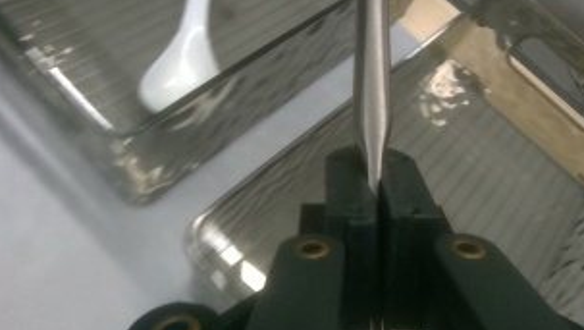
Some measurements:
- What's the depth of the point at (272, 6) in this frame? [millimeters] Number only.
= 300
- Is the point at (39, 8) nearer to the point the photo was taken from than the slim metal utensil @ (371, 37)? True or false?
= False.
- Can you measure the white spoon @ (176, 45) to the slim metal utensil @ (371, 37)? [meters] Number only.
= 0.184
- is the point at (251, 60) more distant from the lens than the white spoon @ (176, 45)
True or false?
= False.
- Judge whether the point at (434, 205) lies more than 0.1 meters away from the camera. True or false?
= False.
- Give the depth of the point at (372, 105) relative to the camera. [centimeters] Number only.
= 9.0
